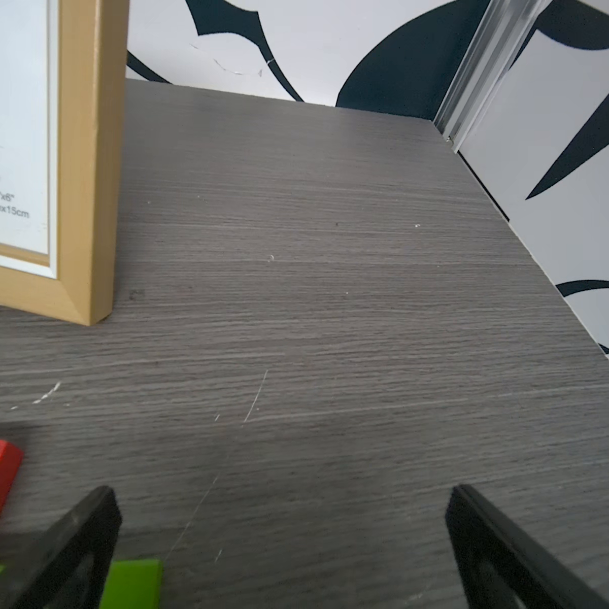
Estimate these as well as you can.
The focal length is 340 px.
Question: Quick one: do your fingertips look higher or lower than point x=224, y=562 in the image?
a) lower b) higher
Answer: b

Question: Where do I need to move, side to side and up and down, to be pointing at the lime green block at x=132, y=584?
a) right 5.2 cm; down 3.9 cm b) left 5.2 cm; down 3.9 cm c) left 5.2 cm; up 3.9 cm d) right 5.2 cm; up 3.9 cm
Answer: b

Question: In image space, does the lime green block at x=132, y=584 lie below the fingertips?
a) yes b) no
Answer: a

